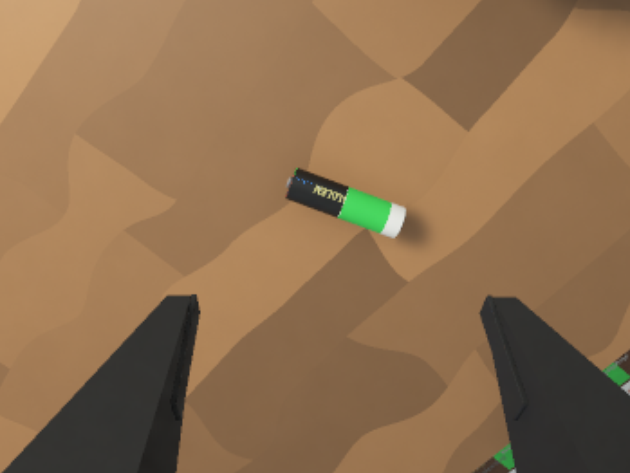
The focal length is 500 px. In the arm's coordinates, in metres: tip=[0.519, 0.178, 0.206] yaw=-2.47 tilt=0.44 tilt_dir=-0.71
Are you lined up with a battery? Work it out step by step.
Battery: at (345, 203)
Spot straight below the gripper: (343, 167)
Offset right in the image ≈ 0.001 m
Offset up in the image ≈ -0.011 m
Image right, in the arm's axes = (cos(yaw), sin(yaw)) = (cos(-2.47), sin(-2.47)) = (-0.783, -0.622)
Image up, in the arm's axes = (-sin(yaw), cos(yaw)) = (0.622, -0.783)
Move = offset right * image right + offset up * image up = 0.001 * (-0.783, -0.622) + (-0.011) * (0.622, -0.783) = (-0.008, 0.008) m
Target = tip + move = (0.519, 0.178) + (-0.008, 0.008) = (0.511, 0.186) m
Distance to move = sqrt((-0.008)^2 + 0.008^2) = 0.011 m
Lined up (within 0.02 m)? 0.011 < 0.02, so yes
